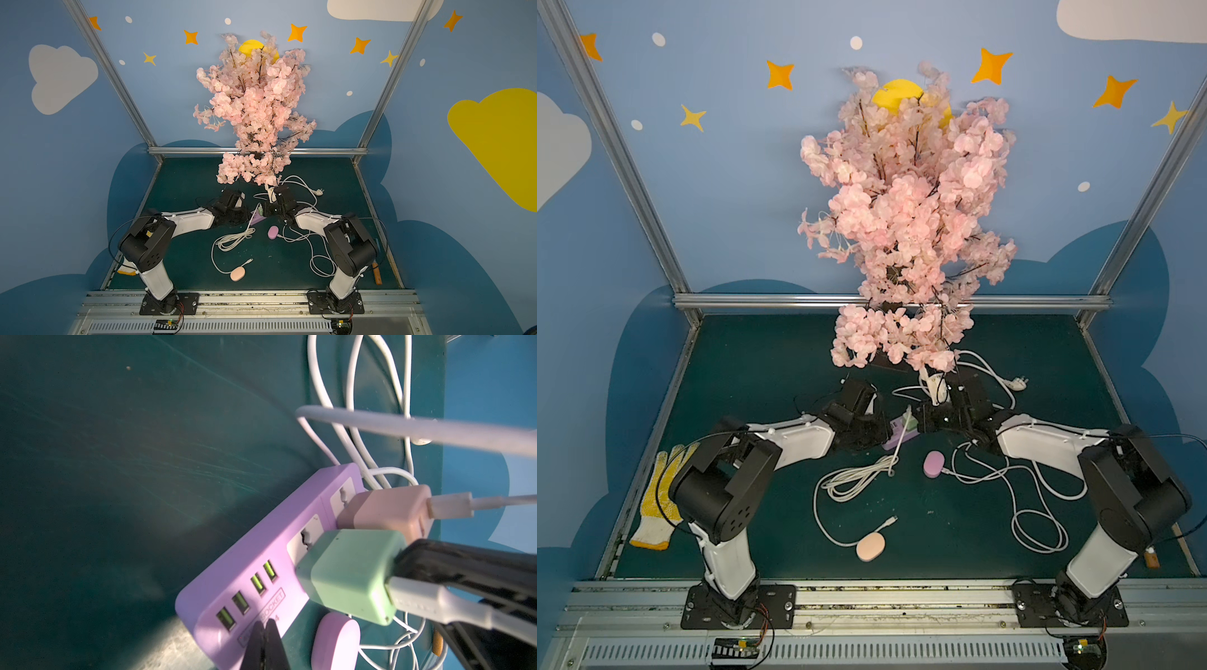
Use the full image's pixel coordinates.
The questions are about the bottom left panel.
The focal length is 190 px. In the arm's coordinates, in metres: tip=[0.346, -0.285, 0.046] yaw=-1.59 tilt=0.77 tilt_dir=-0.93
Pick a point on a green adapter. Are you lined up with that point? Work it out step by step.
Green adapter: pixel (349, 573)
Going straight down, the gripper lands at: (261, 620)
Error right in the picture ≈ 0.033 m
Error up in the picture ≈ 0.024 m
Picture right, in the arm's axes = (cos(yaw), sin(yaw)) = (cos(-1.59), sin(-1.59)) = (-0.019, -1.000)
Picture up, in the arm's axes = (-sin(yaw), cos(yaw)) = (1.000, -0.019)
Move = error right × picture right + error up × picture up = 0.033 × (-0.019, -1.000) + 0.024 × (1.000, -0.019) = (0.023, -0.033) m
Goal = tip + move = (0.346, -0.285) + (0.023, -0.033) = (0.369, -0.318) m
Length of the move = √(0.023² + (-0.033)²) = 0.040 m
Lined up (within 0.02 m)? 0.040 ≥ 0.02, so no
